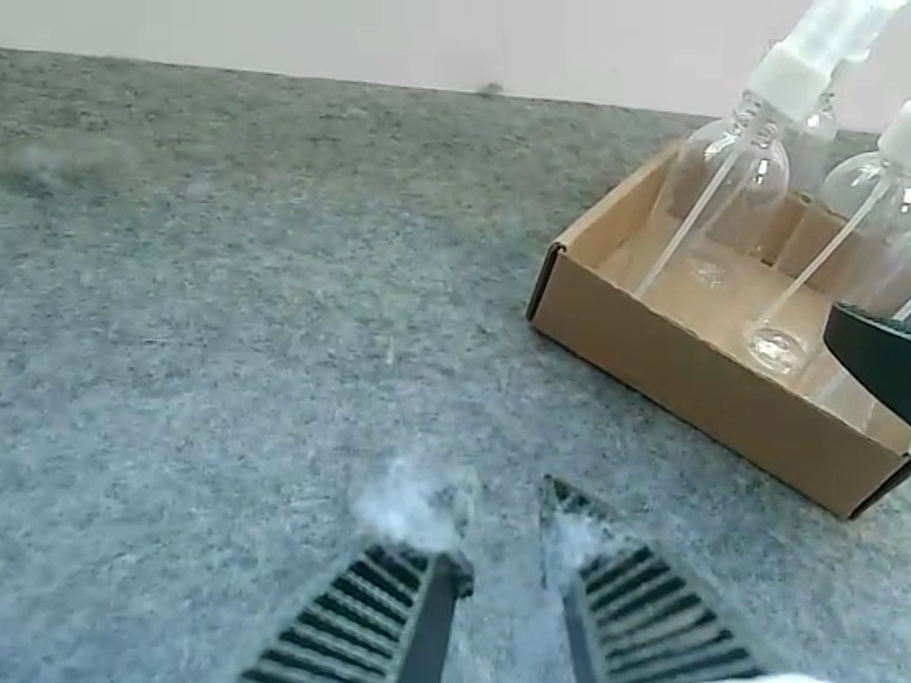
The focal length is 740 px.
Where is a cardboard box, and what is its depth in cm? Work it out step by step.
Location: (670, 344)
Edge pixels: (583, 216), (850, 517)
Size in the image = √((850 - 583)² + (517 - 216)²) = 402 px
Physical size ≈ 15.2 cm
Distance = focal length × physical size / size in the image = 740 × 15.2 / 402 = 28.0 cm
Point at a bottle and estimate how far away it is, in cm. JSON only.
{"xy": [726, 184], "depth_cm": 26.5}
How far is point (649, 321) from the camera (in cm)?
27.5
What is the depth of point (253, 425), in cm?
23.9
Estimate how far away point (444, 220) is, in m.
0.347
